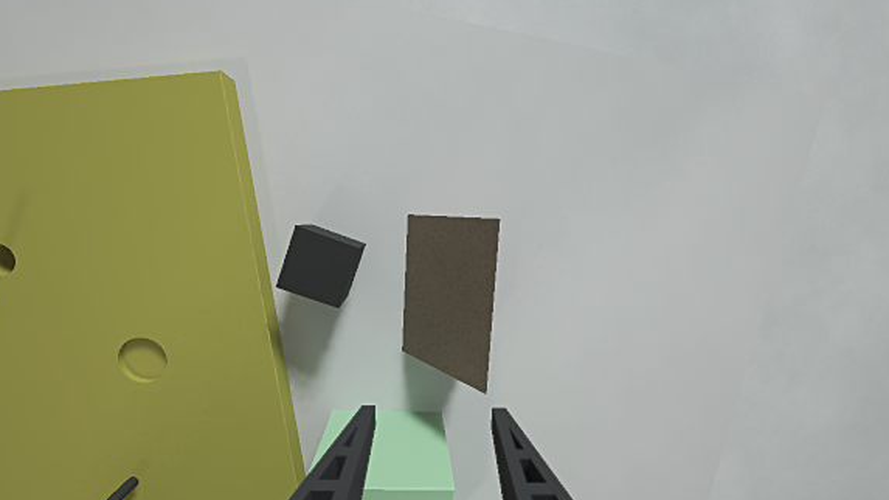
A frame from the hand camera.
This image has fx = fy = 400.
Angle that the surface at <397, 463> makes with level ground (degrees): 90
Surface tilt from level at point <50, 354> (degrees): 0
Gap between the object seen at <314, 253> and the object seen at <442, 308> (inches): 0.8
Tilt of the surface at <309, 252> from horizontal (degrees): 0
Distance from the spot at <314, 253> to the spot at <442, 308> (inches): 2.3
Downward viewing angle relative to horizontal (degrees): 83
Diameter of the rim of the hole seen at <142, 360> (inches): 0.8
